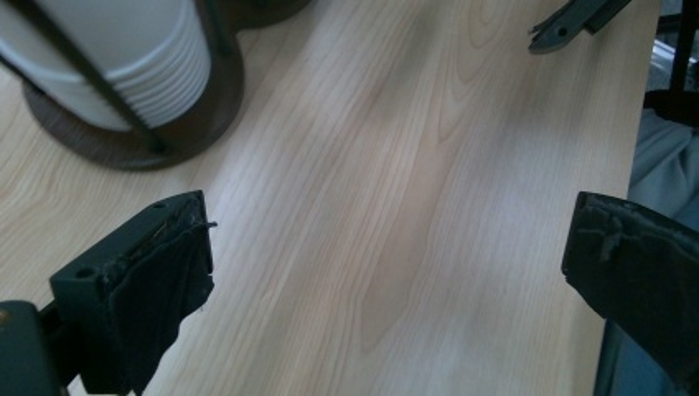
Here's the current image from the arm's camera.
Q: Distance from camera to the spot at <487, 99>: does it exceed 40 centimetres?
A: no
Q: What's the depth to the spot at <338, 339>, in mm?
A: 178
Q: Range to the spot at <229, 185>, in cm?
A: 18.9
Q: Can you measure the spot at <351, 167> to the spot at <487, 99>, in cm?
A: 10.1
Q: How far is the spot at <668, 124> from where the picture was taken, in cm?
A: 26.3
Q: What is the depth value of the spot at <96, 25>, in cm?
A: 11.8
